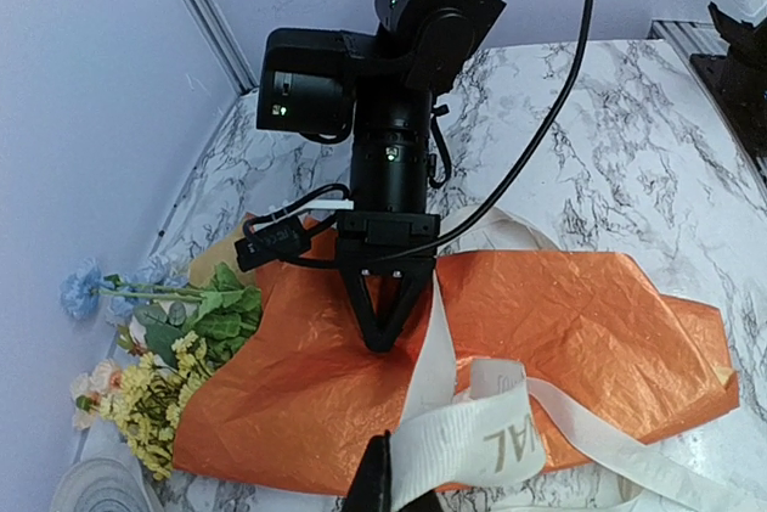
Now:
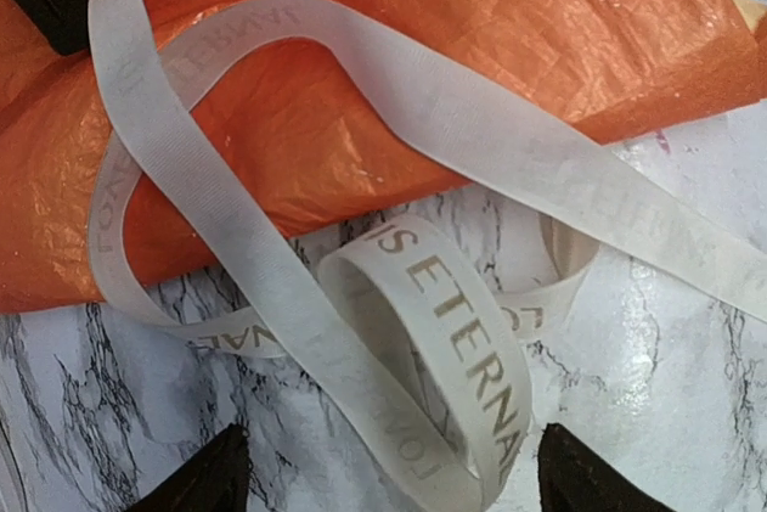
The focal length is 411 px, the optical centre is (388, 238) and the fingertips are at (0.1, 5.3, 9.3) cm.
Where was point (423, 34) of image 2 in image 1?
[582, 401]
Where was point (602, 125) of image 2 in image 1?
[648, 438]
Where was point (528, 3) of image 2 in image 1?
[624, 389]
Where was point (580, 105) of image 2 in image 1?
[640, 431]
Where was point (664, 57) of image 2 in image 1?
[677, 408]
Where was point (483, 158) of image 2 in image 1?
[601, 453]
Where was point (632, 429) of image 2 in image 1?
out of view
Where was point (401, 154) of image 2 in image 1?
[567, 450]
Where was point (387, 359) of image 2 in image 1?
out of view
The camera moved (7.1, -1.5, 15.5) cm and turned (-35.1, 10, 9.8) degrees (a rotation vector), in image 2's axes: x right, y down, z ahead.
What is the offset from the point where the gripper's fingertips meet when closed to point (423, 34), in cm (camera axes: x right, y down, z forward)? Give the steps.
Match in image 1: (582, 401)
Lens distortion: too large to triangulate
Depth ≈ 9.7 cm
Right of the camera ≈ 0.9 cm
Down from the camera ≈ -5.2 cm
Offset = (right, down, depth) − fingertips = (0.9, -5.2, 9.7) − (0.1, 5.3, 9.3) = (0.8, -10.5, 0.4) cm
Between the fingers? no
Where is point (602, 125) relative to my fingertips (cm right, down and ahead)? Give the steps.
Match in image 1: (648, 438)
Lens distortion: too large to triangulate
Depth ≈ 9.4 cm
Right of the camera ≈ 5.6 cm
Down from the camera ≈ -2.9 cm
Offset = (right, down, depth) − fingertips = (5.6, -2.9, 9.4) − (0.1, 5.3, 9.3) = (5.5, -8.2, 0.1) cm
Between the fingers? no
